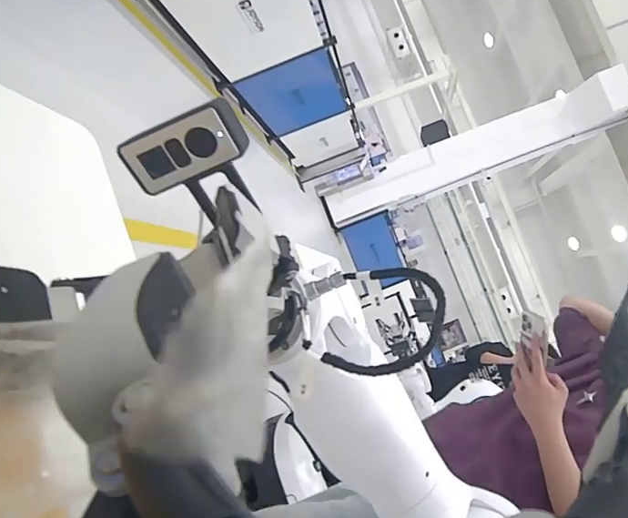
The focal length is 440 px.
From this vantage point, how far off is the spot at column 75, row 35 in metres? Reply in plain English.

In camera coordinates, the spot at column 75, row 35 has a depth of 2.12 m.

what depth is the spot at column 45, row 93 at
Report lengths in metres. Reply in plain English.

The camera is separated from the spot at column 45, row 93 by 1.76 m.

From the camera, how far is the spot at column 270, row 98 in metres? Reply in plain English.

The picture puts the spot at column 270, row 98 at a depth of 4.65 m.

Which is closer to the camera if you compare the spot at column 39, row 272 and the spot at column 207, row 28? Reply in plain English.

Comparing how far the spot at column 39, row 272 and the spot at column 207, row 28 are from the camera, the nearer is the spot at column 39, row 272.

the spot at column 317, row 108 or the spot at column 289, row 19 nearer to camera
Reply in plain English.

Comparing the spot at column 317, row 108 with the spot at column 289, row 19, the nearer to the camera is the spot at column 289, row 19.

